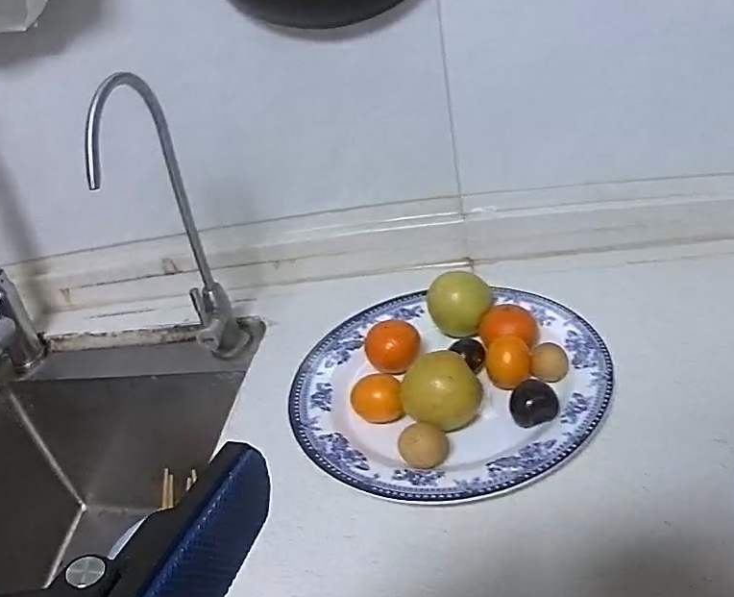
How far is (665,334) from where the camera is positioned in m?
0.395

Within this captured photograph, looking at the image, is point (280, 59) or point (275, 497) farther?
point (280, 59)

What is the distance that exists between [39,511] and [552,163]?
67.0 centimetres

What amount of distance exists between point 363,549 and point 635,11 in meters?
0.451

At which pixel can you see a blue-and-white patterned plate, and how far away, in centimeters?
(590, 387), 35.3 centimeters

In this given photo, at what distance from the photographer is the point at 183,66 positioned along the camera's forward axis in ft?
1.638

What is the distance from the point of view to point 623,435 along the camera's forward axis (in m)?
0.326

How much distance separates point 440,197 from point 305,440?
268 mm

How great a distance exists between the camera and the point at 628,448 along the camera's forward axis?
317mm

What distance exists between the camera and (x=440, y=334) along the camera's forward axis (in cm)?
44.9

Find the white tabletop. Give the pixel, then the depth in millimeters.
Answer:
(704, 322), 396 millimeters

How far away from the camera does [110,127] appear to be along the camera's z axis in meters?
0.540

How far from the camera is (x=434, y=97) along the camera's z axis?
0.484 metres

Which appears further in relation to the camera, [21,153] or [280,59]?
[21,153]

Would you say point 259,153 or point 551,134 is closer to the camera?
point 551,134

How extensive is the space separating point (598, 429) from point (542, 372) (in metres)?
0.056

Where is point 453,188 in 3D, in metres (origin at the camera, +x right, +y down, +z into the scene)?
(0.077, -0.099, 0.526)

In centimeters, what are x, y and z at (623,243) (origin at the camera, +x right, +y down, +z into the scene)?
(23.6, -5.1, 51.1)

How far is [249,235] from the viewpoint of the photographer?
57.6 centimetres
